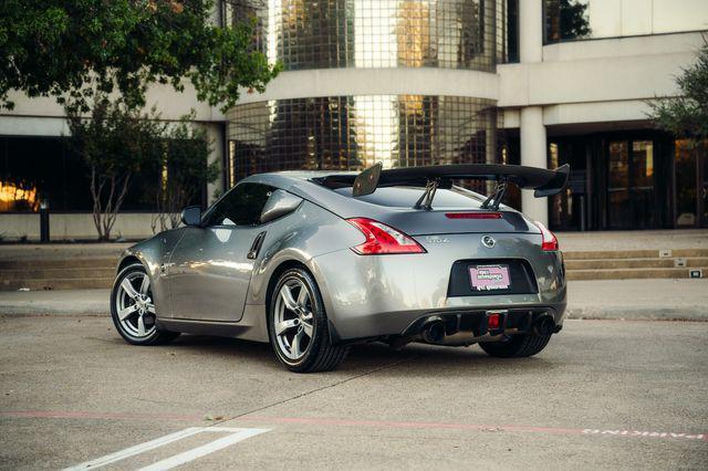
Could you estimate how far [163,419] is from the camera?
5754 millimetres

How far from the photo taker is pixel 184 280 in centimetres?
850

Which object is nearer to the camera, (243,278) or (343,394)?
(343,394)

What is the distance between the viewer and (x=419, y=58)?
28.1 meters

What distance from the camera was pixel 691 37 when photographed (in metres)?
30.3

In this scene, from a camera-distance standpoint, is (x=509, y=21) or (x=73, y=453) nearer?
(x=73, y=453)

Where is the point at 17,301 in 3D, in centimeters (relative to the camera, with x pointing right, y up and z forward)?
(-414, -81, 1287)

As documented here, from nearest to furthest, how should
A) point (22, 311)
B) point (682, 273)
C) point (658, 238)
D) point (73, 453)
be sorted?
point (73, 453), point (22, 311), point (682, 273), point (658, 238)

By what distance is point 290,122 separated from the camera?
2844 cm

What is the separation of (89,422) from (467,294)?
2663mm

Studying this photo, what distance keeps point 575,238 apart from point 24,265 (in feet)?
46.7

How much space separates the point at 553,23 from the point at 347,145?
27.9 ft

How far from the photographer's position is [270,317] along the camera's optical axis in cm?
758

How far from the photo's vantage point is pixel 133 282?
30.5 ft

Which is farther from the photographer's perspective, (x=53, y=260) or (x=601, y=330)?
(x=53, y=260)

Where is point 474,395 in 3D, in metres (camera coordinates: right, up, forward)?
(0.74, -0.98, 6.43)

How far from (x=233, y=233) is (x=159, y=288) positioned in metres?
1.02

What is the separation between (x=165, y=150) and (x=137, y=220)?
5291mm

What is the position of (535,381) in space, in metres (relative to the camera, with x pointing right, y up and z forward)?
(1.20, -0.97, 6.93)

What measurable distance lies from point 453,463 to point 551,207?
3085 cm

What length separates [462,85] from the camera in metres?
29.0

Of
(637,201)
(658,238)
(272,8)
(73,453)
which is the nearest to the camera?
(73,453)

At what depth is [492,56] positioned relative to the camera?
30125 mm
